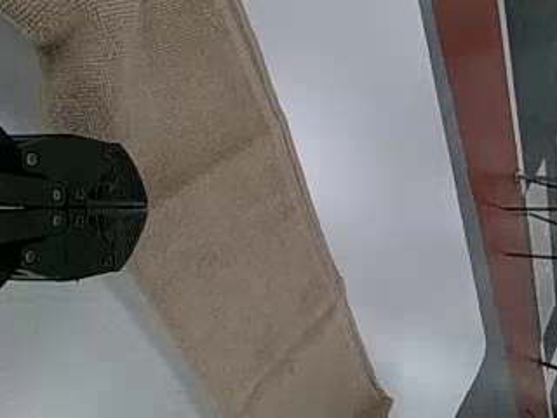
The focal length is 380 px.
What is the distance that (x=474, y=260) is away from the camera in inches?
110.31

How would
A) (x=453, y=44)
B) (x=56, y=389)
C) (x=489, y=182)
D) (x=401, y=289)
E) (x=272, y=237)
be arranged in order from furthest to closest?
(x=489, y=182), (x=453, y=44), (x=401, y=289), (x=272, y=237), (x=56, y=389)

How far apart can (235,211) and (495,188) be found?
309.6cm

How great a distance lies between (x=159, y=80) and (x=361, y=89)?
0.219m

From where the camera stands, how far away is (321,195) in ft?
1.229

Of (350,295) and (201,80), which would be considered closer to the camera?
(201,80)

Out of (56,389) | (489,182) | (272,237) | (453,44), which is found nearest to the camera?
(56,389)

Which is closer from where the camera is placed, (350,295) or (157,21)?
(157,21)

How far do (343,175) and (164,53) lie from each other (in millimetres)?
212

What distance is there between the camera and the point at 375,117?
41.4 cm

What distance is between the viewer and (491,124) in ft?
8.813

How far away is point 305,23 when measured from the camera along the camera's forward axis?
333mm

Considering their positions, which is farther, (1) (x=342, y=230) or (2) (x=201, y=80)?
(1) (x=342, y=230)

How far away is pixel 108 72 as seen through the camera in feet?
0.719

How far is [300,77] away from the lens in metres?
0.338

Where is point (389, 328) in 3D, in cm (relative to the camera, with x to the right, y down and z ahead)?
(14.3, 15.5, 49.1)

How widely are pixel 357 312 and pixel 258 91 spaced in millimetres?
276

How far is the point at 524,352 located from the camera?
4.032m

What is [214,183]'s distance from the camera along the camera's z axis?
298 millimetres

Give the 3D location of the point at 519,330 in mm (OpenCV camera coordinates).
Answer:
(2430, 1222, 3814)

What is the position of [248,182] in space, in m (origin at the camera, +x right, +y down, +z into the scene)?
(-0.026, -0.023, 0.317)

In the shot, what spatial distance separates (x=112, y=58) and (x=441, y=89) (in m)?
2.247

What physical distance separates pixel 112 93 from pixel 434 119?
16.11 inches
